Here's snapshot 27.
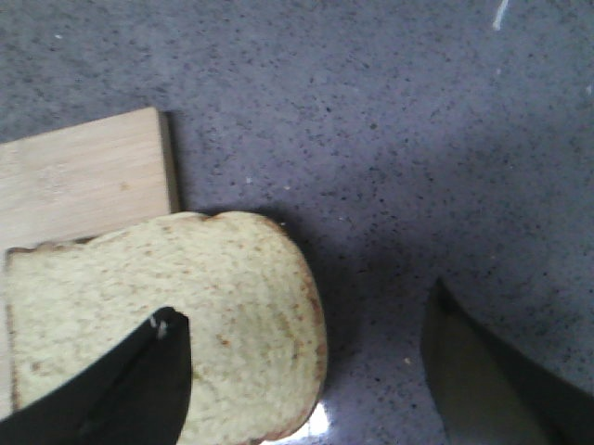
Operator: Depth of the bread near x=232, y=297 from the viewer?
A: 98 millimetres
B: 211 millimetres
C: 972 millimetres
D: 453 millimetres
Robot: B
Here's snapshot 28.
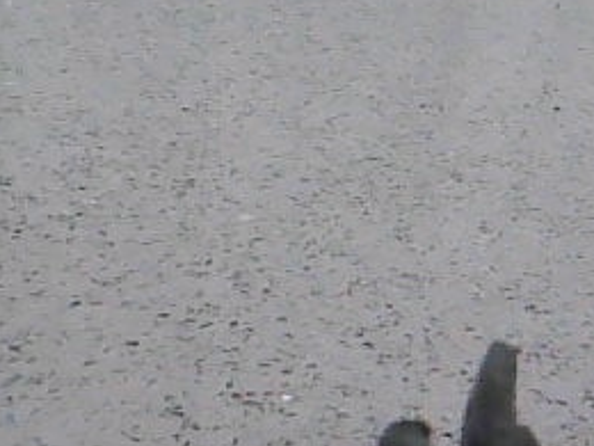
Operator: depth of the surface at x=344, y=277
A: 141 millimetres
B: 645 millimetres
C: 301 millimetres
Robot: C
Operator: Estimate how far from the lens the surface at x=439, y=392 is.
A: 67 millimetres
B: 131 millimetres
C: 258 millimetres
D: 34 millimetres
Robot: C
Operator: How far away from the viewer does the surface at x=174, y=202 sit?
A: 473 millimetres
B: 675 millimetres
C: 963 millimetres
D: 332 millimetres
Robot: D
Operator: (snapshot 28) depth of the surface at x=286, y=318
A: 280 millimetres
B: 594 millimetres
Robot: A
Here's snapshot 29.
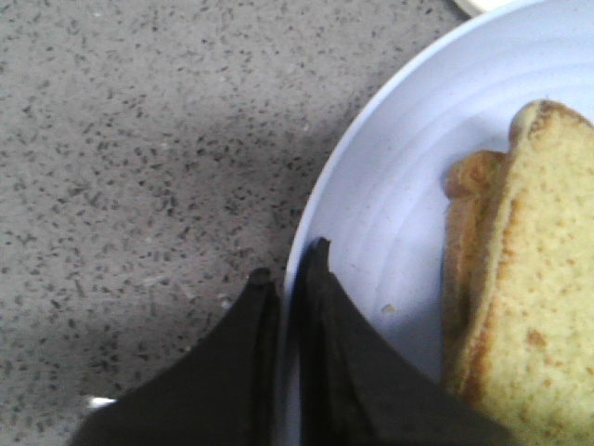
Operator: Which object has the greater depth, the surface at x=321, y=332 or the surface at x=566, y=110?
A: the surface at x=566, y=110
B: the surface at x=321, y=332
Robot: A
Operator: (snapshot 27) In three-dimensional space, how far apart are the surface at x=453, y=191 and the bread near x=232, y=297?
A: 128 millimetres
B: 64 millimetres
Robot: A
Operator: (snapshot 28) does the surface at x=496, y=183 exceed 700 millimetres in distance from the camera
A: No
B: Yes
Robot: A
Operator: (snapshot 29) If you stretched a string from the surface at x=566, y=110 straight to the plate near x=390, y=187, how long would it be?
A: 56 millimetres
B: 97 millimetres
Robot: A
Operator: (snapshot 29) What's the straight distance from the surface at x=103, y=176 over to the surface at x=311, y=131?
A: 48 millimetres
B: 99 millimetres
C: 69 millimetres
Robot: C
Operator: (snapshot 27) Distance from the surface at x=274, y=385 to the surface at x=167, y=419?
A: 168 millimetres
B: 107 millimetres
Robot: B
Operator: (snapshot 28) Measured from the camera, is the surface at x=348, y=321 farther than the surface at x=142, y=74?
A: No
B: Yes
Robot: A
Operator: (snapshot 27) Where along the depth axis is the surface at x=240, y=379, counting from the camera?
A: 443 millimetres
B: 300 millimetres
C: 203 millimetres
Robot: C
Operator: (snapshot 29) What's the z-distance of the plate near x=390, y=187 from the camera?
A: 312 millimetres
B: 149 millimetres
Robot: B
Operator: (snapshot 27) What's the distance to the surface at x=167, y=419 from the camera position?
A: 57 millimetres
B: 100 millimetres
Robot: B
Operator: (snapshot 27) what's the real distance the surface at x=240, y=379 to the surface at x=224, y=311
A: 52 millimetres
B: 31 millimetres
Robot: B
